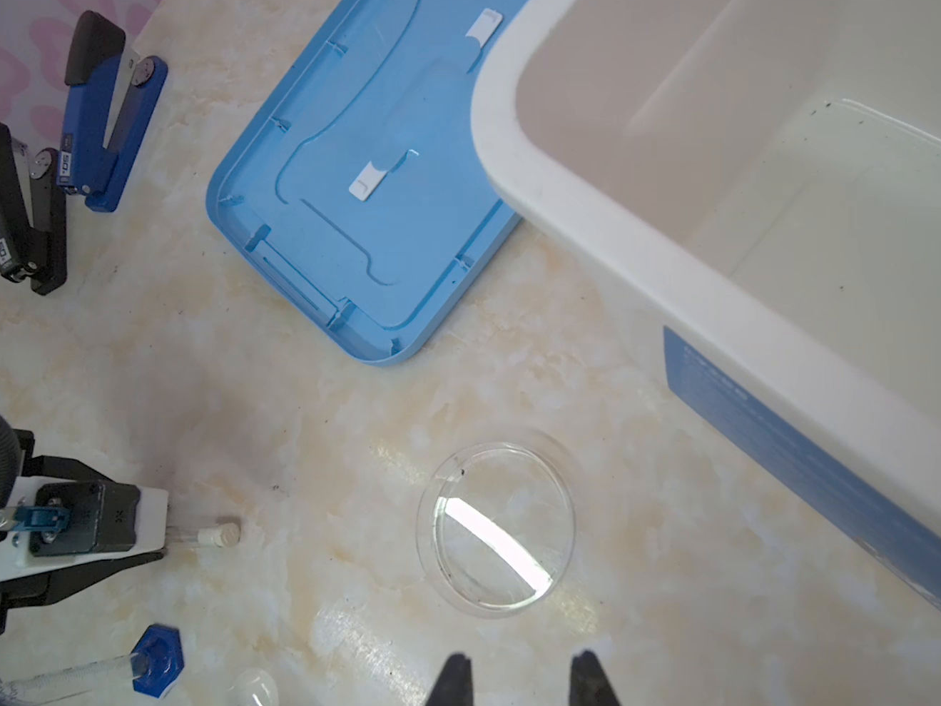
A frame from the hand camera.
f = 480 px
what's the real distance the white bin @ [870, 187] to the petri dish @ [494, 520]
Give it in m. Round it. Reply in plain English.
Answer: In the real scene, the white bin @ [870, 187] and the petri dish @ [494, 520] are separated by 0.27 m, point to point.
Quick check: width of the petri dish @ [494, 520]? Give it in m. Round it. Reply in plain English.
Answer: The estimated width of the petri dish @ [494, 520] is 0.10 m.
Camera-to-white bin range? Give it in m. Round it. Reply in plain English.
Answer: The camera sees the white bin at a depth of 0.26 m.
